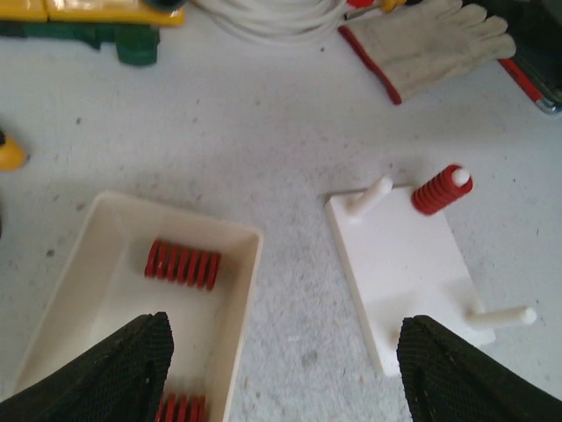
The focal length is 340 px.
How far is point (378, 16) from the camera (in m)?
0.464
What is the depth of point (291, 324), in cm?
28.3
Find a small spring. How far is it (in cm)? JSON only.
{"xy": [174, 409], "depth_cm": 21.4}
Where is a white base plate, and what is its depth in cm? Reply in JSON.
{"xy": [400, 257], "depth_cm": 31.3}
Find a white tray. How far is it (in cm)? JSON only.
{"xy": [104, 290], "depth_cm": 25.0}
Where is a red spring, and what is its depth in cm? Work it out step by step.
Location: (176, 263)
Edge pixels: (148, 257), (217, 272)
Size in the image = √((217 - 148)² + (272 - 257)²) = 71 px
Physical size ≈ 5.0 cm
Distance from the camera = focal length × physical size / size in the image = 340 × 5.0 / 71 = 23.9 cm
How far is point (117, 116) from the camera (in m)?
0.315
